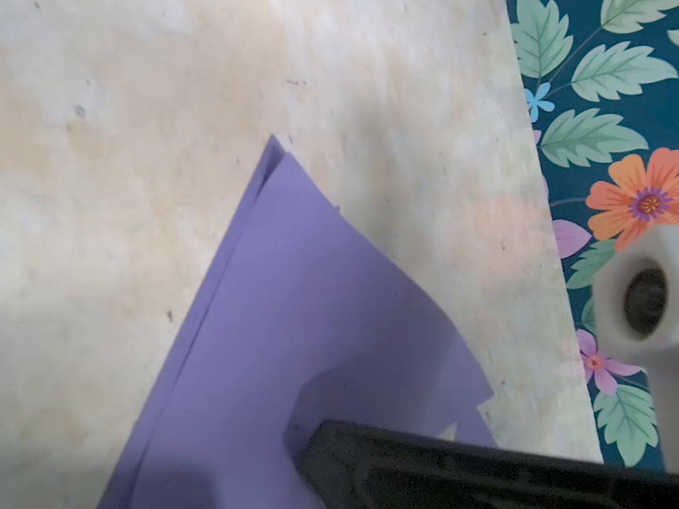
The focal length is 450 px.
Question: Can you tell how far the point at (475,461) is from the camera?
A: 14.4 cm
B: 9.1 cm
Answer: B: 9.1 cm

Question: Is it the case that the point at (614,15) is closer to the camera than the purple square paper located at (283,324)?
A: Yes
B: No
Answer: B: No

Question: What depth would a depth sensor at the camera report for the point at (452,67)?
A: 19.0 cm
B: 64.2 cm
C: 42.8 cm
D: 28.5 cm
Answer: D: 28.5 cm

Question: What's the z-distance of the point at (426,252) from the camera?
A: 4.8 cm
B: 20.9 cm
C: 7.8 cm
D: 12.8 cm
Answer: B: 20.9 cm

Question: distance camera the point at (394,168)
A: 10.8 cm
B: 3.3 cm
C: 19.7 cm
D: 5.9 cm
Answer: C: 19.7 cm

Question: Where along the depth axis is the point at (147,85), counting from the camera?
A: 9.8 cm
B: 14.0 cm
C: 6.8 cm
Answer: A: 9.8 cm

